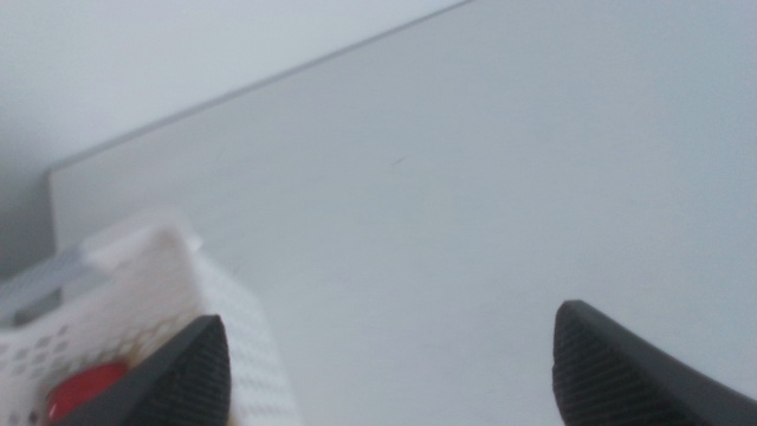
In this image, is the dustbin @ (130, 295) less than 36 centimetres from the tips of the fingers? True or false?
true
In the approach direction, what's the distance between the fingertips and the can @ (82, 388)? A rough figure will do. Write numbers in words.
nineteen centimetres
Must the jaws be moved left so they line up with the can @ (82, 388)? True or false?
true
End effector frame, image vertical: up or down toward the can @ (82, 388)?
down
